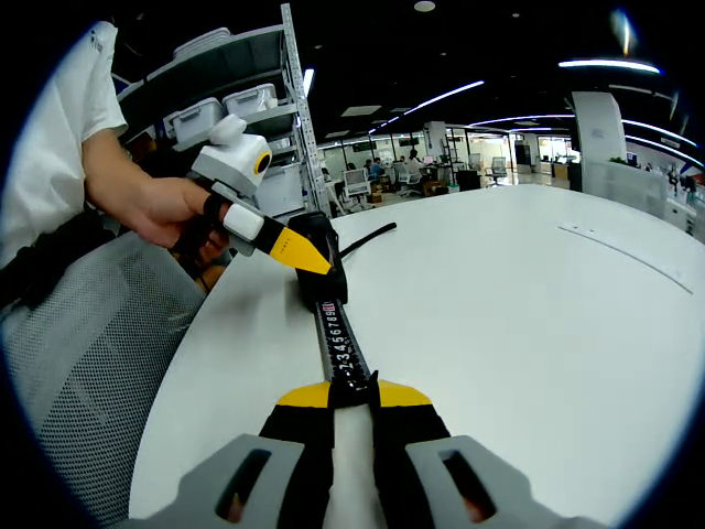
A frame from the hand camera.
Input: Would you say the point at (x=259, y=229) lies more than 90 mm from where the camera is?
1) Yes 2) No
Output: 1
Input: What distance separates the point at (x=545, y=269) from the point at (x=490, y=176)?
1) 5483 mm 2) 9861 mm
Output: 1
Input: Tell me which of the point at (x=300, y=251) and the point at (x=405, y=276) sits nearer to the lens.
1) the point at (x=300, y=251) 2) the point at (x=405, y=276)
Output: 1
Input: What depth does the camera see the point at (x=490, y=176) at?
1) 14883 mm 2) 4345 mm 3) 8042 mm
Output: 2
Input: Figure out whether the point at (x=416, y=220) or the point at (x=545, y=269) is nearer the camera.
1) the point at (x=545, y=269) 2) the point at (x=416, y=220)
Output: 1
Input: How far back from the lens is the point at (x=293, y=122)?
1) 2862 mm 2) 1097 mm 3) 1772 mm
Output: 2
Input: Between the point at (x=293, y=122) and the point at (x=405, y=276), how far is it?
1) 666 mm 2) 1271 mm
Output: 2
